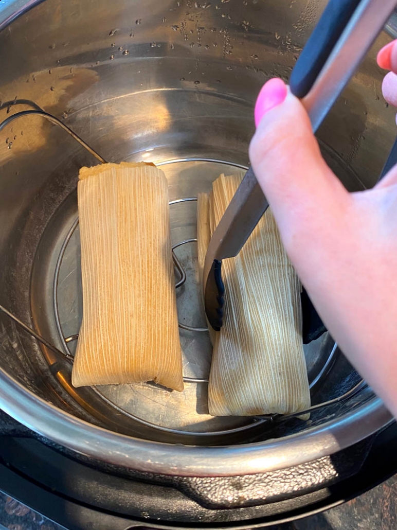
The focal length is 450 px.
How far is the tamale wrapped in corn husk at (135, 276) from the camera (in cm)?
25.0
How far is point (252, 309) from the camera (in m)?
0.25
